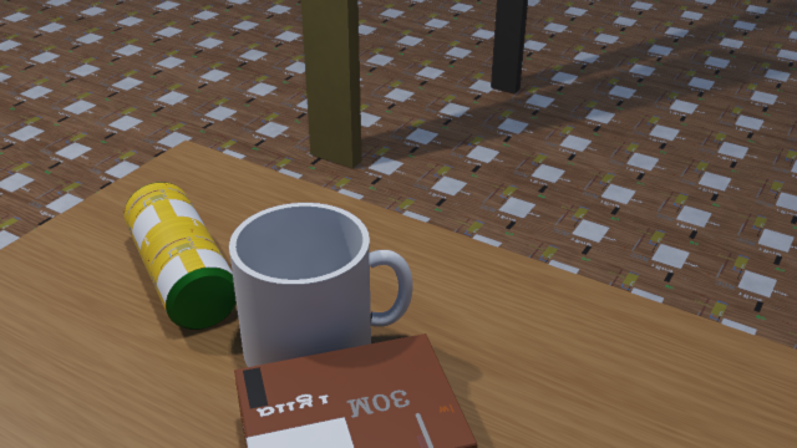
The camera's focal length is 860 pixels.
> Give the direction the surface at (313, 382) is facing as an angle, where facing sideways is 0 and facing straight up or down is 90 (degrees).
90°
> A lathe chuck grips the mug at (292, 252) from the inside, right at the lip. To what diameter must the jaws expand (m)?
0.081 m
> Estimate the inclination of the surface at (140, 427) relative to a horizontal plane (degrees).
0°
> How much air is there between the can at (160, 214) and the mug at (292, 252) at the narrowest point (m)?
0.012 m
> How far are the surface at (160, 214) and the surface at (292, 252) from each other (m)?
0.114 m
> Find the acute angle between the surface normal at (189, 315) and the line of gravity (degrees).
90°
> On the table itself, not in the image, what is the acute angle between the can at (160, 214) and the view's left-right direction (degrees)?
62°
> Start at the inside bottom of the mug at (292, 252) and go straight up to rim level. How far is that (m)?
0.086 m
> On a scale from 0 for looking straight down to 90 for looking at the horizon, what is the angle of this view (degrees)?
56°
